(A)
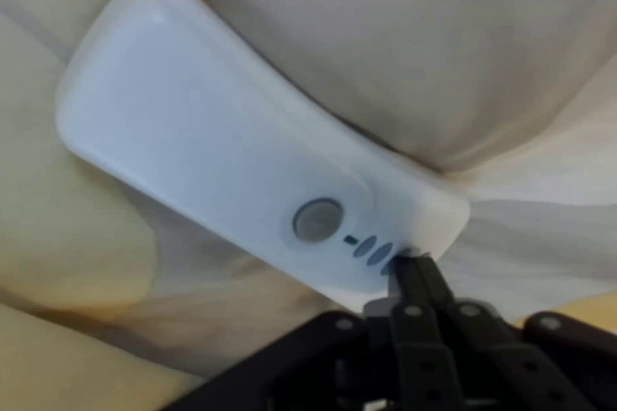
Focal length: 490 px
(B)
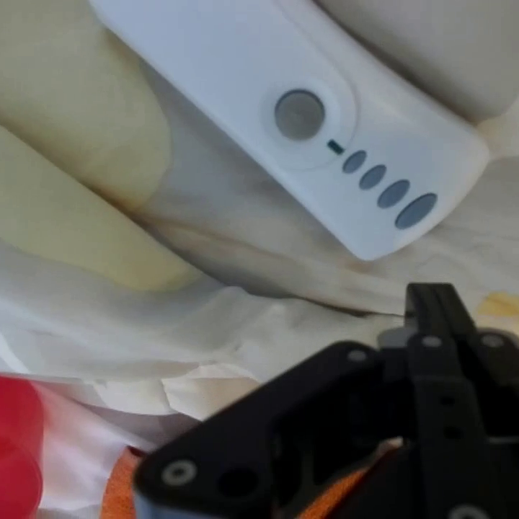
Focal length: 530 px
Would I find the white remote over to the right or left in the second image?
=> right
